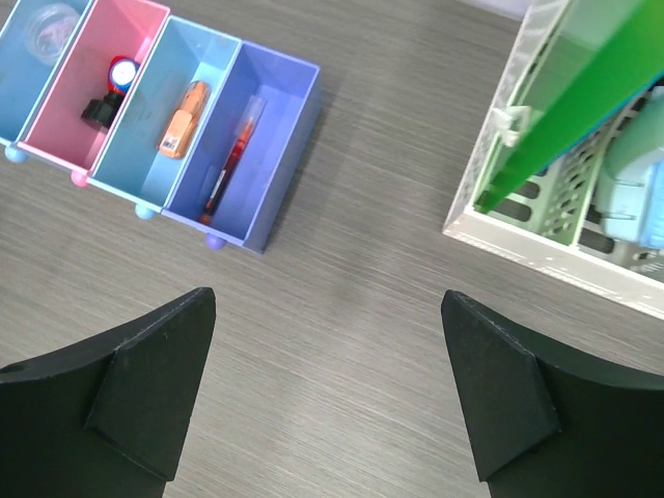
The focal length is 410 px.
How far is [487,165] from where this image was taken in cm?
31.0

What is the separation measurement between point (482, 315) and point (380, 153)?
1.035ft

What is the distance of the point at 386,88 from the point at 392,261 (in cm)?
17.8

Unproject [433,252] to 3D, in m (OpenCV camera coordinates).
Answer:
(0.095, 0.004, 0.389)

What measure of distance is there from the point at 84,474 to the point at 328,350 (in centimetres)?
31.7

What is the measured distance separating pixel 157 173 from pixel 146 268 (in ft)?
0.32

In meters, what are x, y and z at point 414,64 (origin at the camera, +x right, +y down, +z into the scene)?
(0.083, -0.189, 0.415)

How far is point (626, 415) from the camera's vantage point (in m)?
0.06

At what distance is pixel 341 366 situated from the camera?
38.1cm

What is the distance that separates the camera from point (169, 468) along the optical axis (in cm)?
11.0

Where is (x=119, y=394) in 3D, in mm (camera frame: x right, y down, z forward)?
(-45, 31, 84)

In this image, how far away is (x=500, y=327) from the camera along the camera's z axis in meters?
0.10

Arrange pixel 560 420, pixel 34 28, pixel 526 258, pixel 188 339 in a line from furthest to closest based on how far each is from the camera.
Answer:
pixel 34 28 > pixel 526 258 > pixel 188 339 > pixel 560 420

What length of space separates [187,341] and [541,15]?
14.91 inches

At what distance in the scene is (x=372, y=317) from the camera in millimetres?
385

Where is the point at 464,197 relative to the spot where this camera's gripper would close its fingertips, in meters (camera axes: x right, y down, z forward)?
(0.115, -0.062, 0.199)

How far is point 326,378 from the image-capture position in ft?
1.25

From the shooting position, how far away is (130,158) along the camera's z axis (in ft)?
1.25

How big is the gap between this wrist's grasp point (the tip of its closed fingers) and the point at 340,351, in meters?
0.25

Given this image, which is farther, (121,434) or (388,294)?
(388,294)

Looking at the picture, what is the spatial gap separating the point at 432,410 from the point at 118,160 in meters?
0.37

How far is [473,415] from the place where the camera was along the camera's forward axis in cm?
11.5

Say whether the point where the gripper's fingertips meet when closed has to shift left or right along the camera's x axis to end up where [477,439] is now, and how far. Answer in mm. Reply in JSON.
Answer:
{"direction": "right", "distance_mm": 43}

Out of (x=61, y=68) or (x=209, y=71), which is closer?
(x=61, y=68)

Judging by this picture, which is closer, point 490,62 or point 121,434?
point 121,434

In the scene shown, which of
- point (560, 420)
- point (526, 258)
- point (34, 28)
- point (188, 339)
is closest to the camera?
point (560, 420)

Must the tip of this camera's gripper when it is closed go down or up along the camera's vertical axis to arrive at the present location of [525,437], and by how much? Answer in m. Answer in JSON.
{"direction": "down", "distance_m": 0.021}
